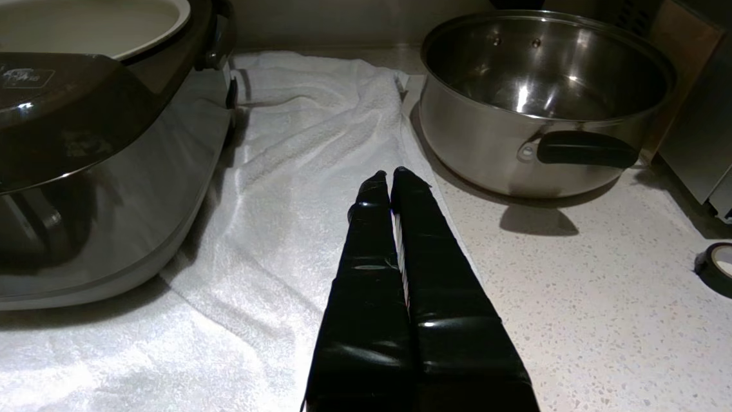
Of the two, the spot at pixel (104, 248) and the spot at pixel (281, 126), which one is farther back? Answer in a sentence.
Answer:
I'd go with the spot at pixel (281, 126).
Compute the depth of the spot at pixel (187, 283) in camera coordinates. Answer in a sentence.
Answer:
It's roughly 35.3 cm from the lens.
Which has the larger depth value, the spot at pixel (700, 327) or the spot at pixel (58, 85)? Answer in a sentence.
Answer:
The spot at pixel (700, 327) is more distant.
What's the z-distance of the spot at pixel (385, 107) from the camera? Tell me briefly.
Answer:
52.3 cm from the camera.
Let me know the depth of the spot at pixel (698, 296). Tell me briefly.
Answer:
Around 34.7 cm.
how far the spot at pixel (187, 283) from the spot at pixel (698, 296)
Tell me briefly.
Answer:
Looks like 43.3 cm.
